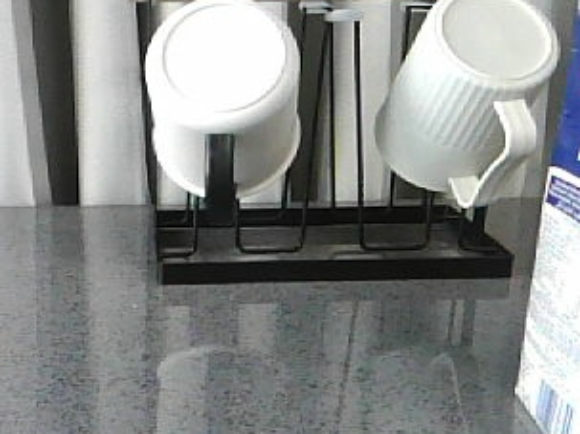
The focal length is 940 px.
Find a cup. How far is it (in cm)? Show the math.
Pixel: (456, 127)
Edge pixels: (405, 61), (534, 123)
Apparent span = sqrt((534 - 405)^2 + (123 - 61)^2) = 143 px
Physical span: about 8.3 cm
Depth = focal length * physical span / apparent span = 940 * 8.3 / 143 = 54.6 cm
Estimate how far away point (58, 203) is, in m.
0.78
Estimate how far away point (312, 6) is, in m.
0.60
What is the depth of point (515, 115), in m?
0.51
